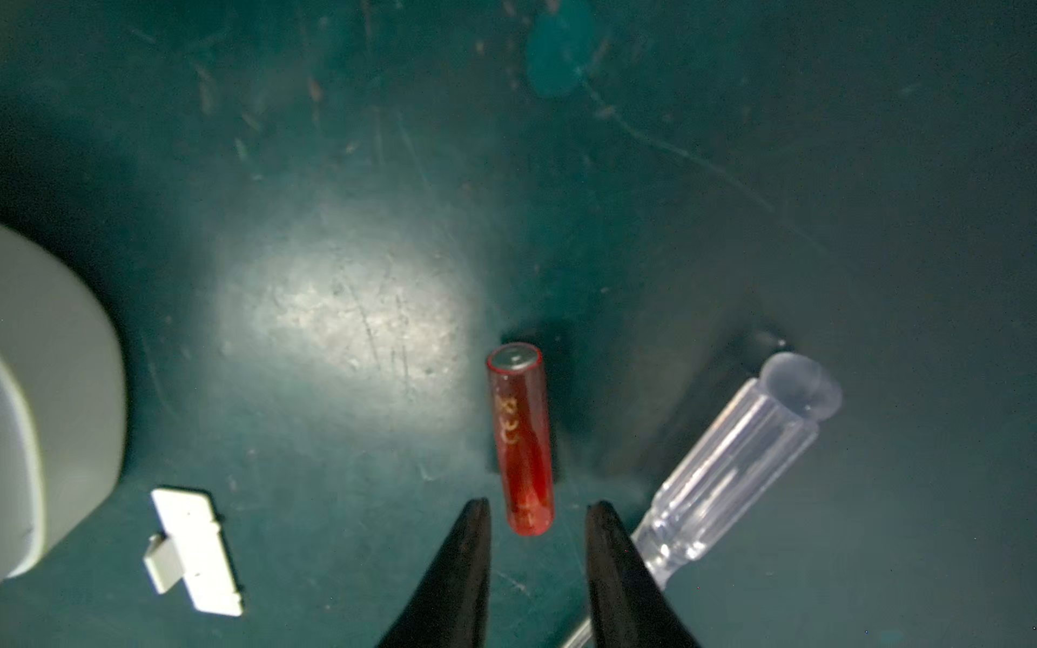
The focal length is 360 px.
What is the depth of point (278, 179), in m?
0.083
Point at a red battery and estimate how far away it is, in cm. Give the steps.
Pixel: (519, 437)
Endpoints: (512, 342), (534, 536)
Size in pixels = sqrt((534 - 512)^2 + (536 - 342)^2) = 195 px
Physical size: about 5.2 cm
Depth = focal length * physical size / size in pixels = 360 * 5.2 / 195 = 9.6 cm
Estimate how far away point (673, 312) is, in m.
0.091
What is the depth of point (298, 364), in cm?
9.9
